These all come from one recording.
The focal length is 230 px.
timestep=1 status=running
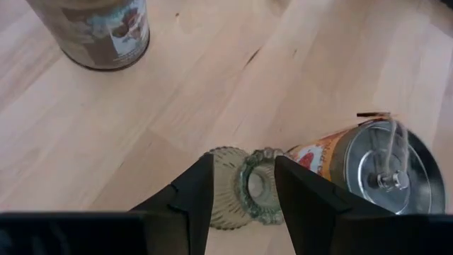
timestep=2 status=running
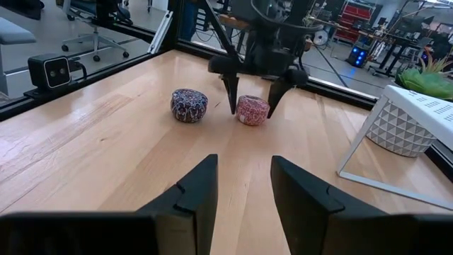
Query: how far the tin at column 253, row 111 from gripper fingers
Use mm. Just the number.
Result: 316
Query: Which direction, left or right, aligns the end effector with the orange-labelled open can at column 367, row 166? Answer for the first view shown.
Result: right
